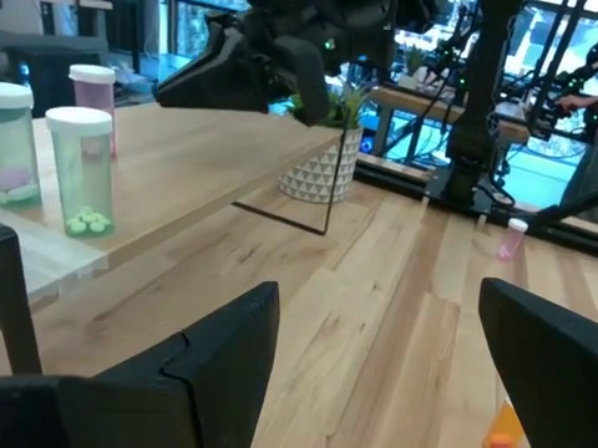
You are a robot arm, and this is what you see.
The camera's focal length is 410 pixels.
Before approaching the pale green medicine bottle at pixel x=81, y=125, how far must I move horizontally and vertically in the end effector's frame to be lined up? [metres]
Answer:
Move 0.130 m to the left and 0.037 m up.
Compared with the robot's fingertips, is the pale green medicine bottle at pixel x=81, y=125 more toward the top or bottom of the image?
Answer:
The pale green medicine bottle at pixel x=81, y=125 is nearer the top of the image than the robot's fingertips.
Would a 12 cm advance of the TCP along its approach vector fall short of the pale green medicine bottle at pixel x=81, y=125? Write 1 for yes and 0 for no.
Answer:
0
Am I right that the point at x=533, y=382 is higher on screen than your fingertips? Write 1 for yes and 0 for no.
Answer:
0.
